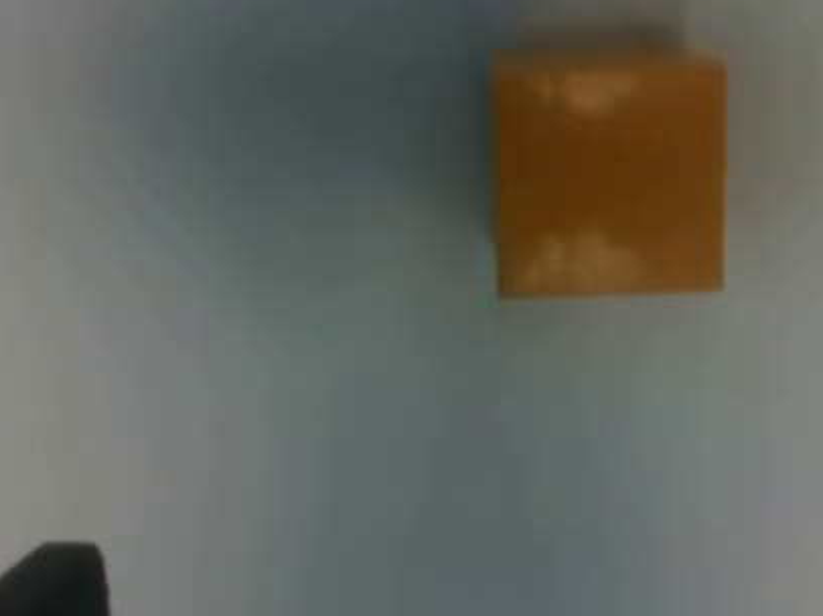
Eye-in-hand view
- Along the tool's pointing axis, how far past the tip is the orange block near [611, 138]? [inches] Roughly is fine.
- 4 in.
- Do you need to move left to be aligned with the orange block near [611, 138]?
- No.
